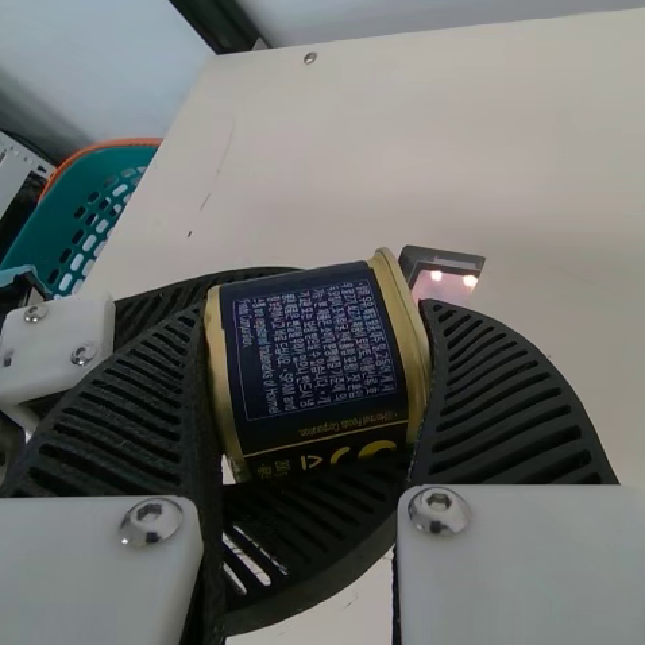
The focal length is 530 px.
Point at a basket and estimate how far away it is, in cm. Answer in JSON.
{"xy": [85, 196], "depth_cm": 80.2}
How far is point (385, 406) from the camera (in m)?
0.108
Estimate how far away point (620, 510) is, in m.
0.063
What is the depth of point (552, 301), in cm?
30.5
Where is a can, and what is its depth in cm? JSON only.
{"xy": [323, 367], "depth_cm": 10.9}
